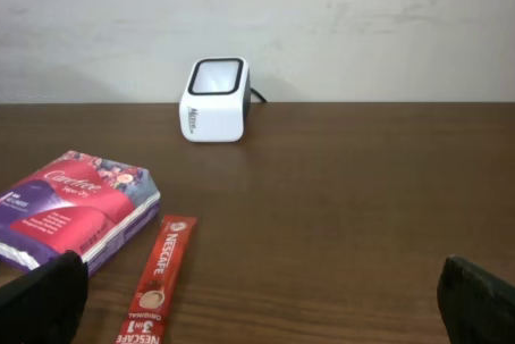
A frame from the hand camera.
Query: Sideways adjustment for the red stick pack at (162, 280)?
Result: Best guess: 82 millimeters to the left.
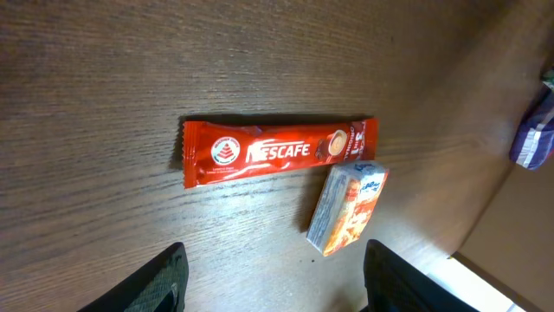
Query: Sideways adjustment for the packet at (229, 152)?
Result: Best guess: 24 millimeters to the left.
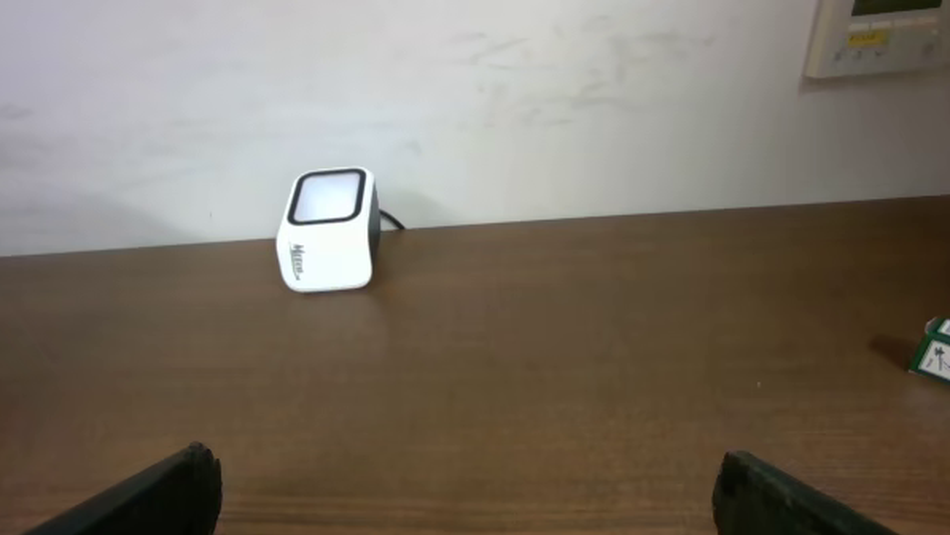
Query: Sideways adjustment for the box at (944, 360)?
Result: Best guess: 304 millimeters to the right.
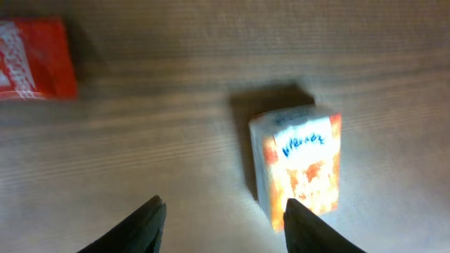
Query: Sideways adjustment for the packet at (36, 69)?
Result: Best guess: 83 millimeters to the left.
